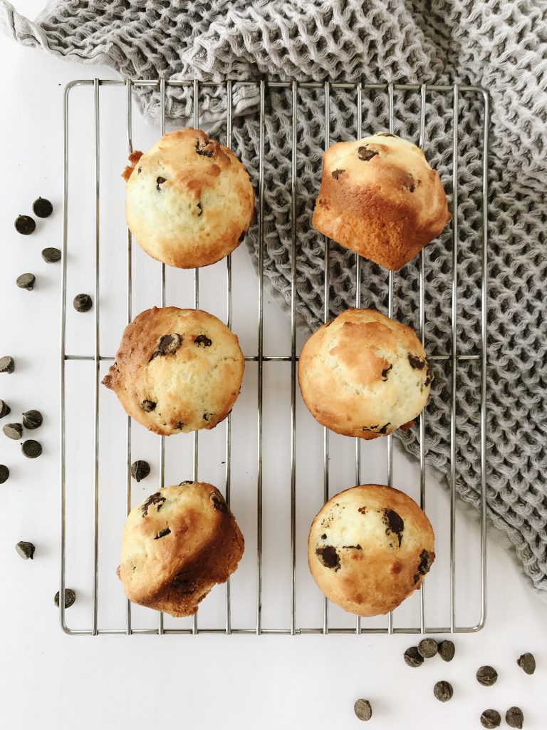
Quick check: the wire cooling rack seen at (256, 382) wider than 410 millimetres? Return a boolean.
false
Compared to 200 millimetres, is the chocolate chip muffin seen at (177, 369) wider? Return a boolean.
false
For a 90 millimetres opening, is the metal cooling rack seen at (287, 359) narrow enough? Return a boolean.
false
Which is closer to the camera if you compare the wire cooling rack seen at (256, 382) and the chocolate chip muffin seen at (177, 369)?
the chocolate chip muffin
